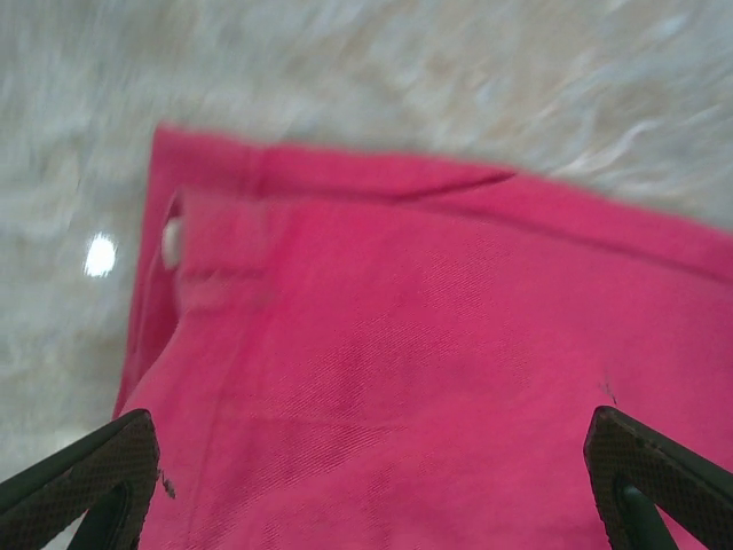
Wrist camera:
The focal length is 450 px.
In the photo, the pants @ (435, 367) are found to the right of the gripper.
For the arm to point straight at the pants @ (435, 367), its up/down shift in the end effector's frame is 75 millimetres down.
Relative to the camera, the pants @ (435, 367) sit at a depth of 237 millimetres.
